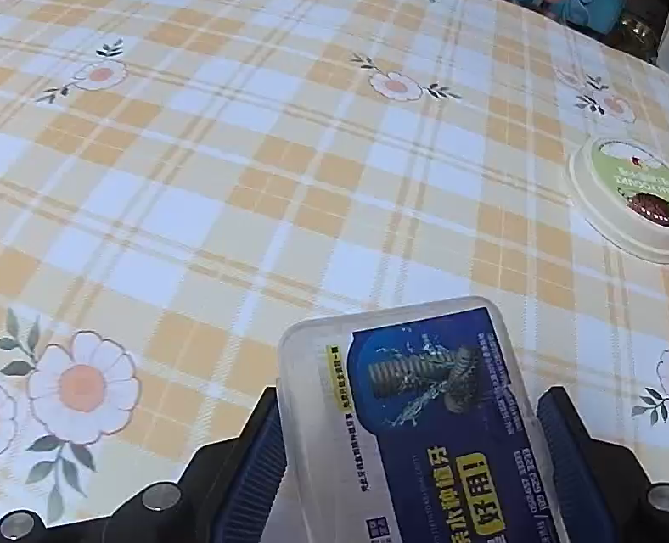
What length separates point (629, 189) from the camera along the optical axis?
0.241 metres

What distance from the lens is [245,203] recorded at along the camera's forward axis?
0.214 m

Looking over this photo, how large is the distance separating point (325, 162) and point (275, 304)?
8.1 cm

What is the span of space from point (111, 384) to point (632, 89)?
16.64 inches

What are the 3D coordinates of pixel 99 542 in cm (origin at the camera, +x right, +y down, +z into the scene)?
(-4.1, 4.4, 7.2)

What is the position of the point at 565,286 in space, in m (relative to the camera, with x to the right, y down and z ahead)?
(0.102, 0.007, 0.215)

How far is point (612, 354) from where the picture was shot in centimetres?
19.6

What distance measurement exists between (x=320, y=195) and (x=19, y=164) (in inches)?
5.60

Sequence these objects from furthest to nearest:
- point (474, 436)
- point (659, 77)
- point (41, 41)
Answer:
point (659, 77) > point (41, 41) > point (474, 436)

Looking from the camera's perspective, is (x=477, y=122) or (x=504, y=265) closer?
(x=504, y=265)

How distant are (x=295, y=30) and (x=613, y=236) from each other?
0.229 metres

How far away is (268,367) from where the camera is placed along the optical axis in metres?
0.171

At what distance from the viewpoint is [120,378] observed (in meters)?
0.159

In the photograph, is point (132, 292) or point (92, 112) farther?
point (92, 112)

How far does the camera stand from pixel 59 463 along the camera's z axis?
138 mm

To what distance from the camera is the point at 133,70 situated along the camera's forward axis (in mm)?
259

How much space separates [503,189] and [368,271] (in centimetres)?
9.3

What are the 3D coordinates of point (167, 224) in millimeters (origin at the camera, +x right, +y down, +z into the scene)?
(-67, -18, 200)

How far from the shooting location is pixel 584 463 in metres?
0.080

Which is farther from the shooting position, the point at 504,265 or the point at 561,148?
the point at 561,148

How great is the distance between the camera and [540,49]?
36.8cm

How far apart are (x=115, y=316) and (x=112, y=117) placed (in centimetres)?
11.4

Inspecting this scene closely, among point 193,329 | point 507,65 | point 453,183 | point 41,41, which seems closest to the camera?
point 193,329
